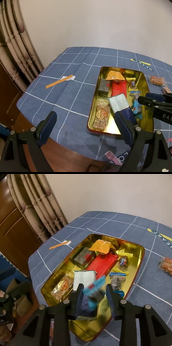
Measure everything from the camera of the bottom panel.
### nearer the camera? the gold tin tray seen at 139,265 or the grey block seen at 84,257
The gold tin tray.

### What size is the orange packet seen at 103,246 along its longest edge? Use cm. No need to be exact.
7 centimeters.

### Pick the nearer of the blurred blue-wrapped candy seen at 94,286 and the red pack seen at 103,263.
The blurred blue-wrapped candy.

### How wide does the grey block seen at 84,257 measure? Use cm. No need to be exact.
6 centimeters.

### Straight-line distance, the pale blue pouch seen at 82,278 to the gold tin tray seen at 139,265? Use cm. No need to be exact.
13 centimeters.

